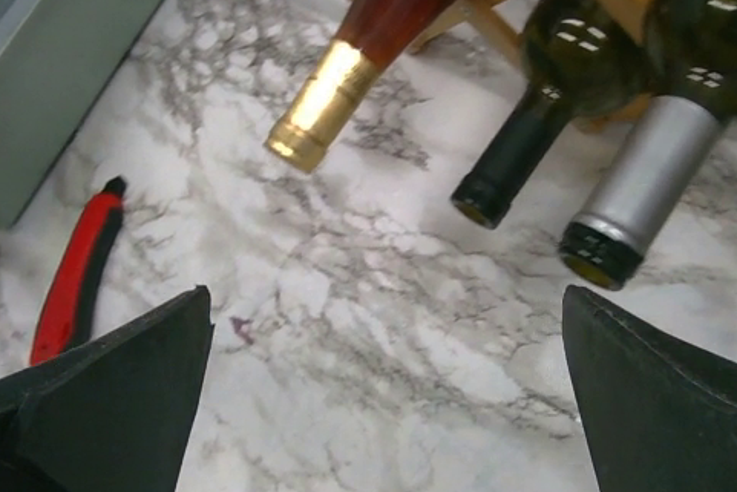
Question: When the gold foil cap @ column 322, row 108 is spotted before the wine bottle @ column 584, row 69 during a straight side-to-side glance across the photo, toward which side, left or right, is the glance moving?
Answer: Right.

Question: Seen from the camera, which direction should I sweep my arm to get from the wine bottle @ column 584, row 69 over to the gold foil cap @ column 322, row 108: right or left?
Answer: Left.

